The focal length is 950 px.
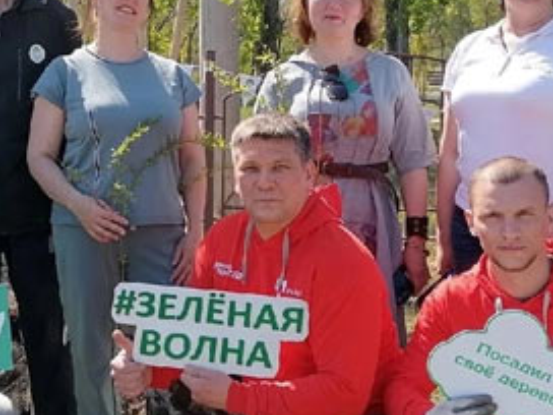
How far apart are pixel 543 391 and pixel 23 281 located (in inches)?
78.4

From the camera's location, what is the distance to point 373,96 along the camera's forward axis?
334 centimetres

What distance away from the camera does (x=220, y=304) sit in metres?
2.88

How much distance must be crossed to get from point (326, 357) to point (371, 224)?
2.20ft

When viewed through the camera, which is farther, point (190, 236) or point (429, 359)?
point (190, 236)

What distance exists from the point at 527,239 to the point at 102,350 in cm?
158

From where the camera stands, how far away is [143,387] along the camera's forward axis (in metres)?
2.97

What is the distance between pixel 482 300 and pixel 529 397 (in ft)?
0.99

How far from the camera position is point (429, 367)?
285 cm

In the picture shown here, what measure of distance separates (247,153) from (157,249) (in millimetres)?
757

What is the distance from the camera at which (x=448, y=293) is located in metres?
2.92

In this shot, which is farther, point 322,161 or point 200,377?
point 322,161

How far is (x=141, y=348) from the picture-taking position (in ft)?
9.51

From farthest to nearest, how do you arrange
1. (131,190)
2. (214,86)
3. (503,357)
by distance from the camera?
(214,86) > (131,190) > (503,357)

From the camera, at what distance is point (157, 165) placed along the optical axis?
3385 millimetres

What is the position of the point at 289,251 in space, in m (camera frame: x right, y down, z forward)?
(0.04, 0.14, 2.99)

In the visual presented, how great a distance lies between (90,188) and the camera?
3.31 meters

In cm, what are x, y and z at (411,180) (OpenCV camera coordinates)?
(48, -10, 344)

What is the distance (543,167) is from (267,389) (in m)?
1.13

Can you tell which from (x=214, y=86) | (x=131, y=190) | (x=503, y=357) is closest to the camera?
(x=503, y=357)

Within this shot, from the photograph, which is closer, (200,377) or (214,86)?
(200,377)

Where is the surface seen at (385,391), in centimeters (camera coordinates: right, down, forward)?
(33, 57, 301)

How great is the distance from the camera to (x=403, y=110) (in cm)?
341
